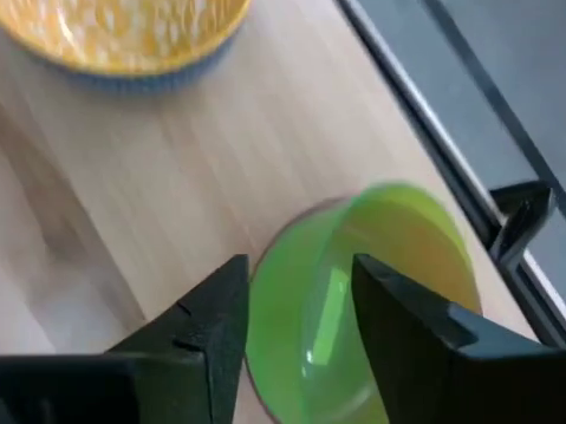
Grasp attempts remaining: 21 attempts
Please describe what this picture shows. The picture shows a green, cup-like vessel between two black gripper fingers on a light wooden surface, with a yellow-patterned bowl that is blue on the outside near the upper left.
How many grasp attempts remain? 21 attempts
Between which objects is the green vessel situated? Between the black gripper fingers
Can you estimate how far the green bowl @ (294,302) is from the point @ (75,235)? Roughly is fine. approx. 16 cm
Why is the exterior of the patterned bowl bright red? The exterior of the patterned bowl is blue, not bright red.
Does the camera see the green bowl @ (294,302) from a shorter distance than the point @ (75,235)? yes
